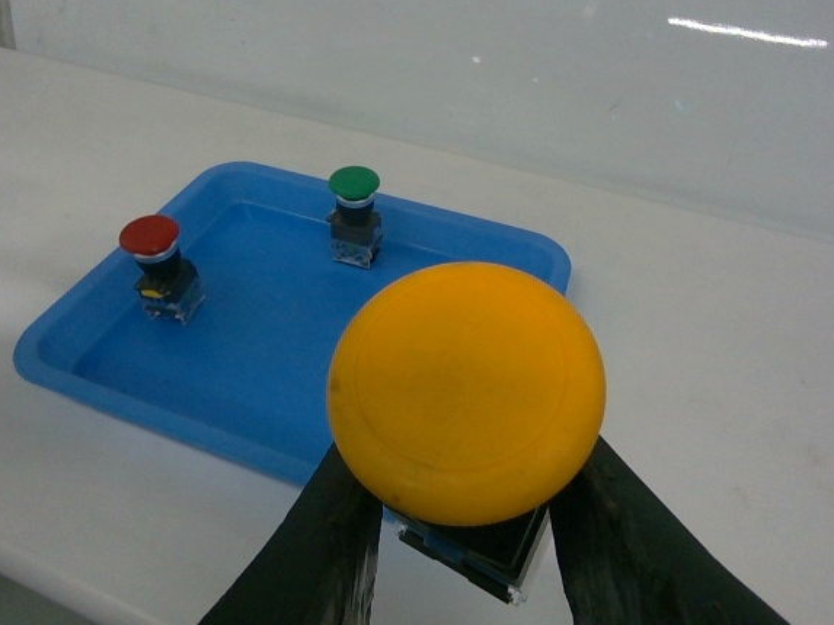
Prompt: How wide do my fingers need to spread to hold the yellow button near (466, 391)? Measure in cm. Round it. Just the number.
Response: 4

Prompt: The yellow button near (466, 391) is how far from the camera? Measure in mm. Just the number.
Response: 70

